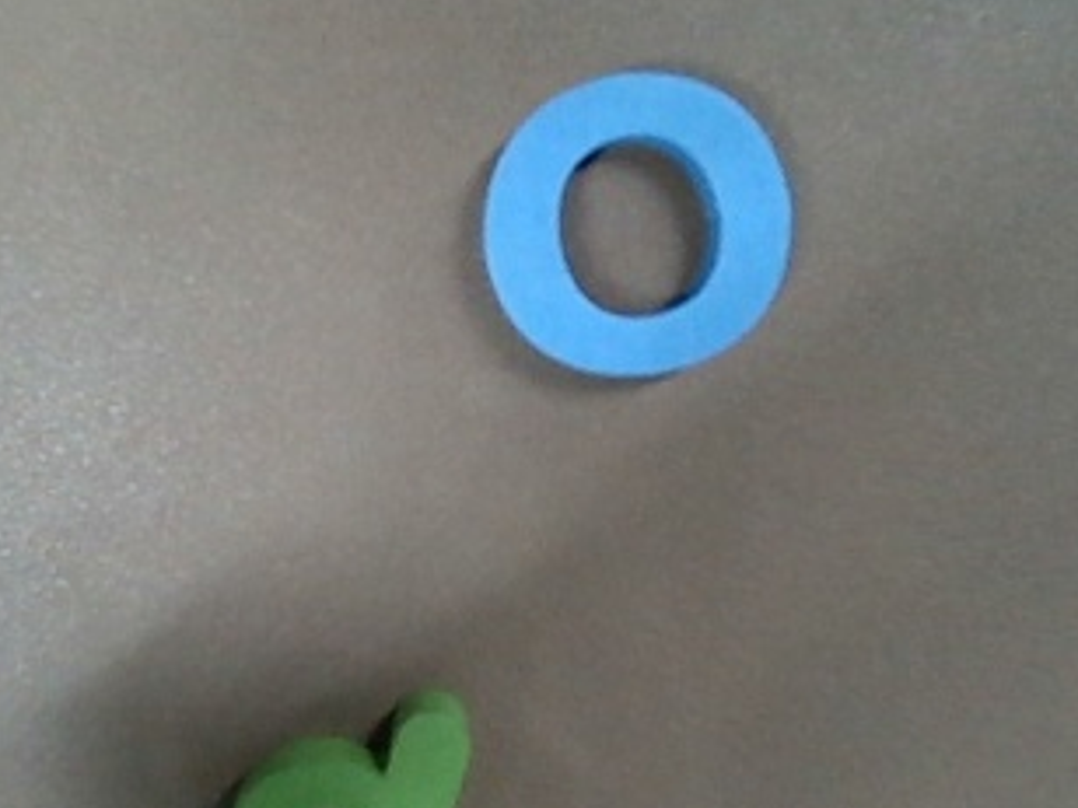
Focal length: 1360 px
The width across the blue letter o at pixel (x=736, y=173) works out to 3.2 cm.
